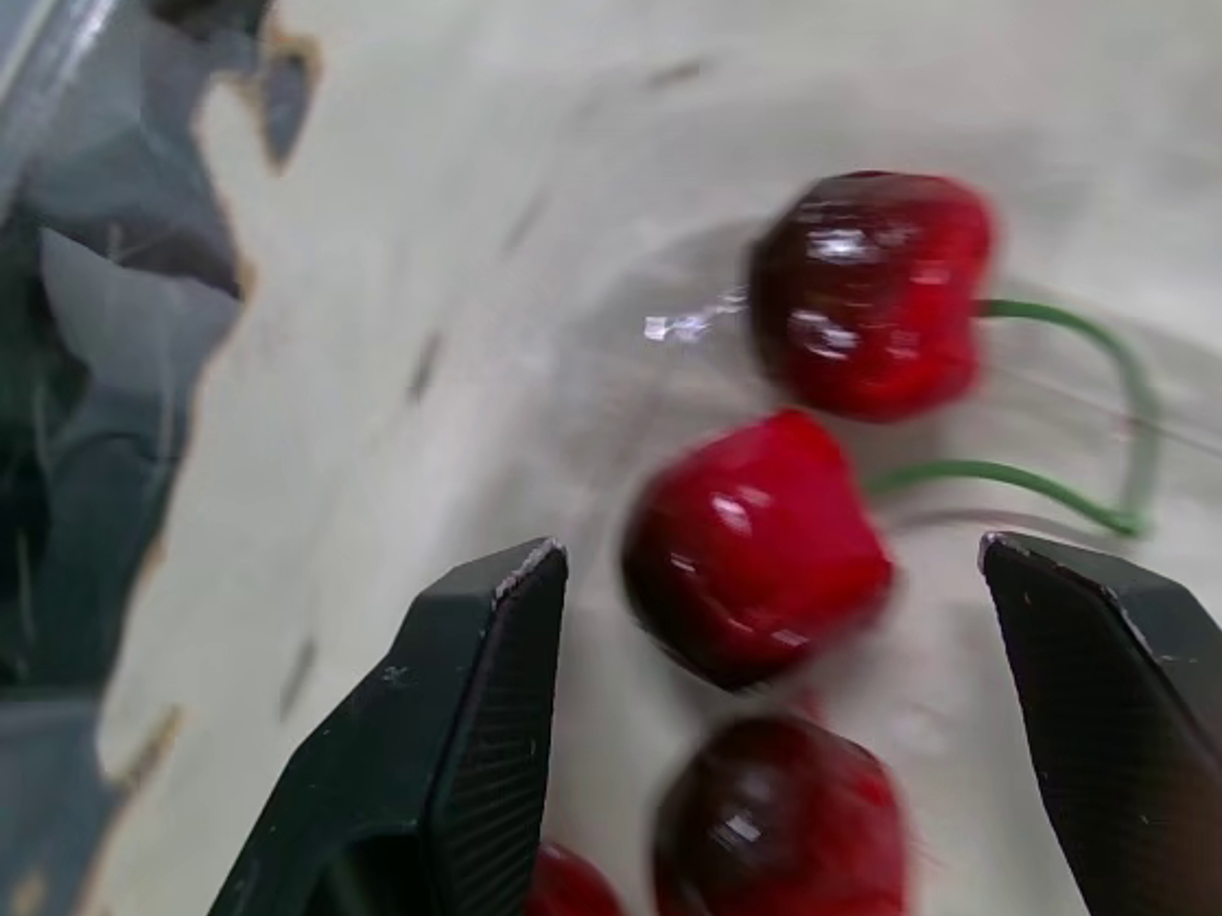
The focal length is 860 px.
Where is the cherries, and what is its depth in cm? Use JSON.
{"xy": [753, 545], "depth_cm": 9.2}
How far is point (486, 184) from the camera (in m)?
0.123
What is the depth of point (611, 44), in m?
0.124
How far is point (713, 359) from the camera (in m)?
0.118
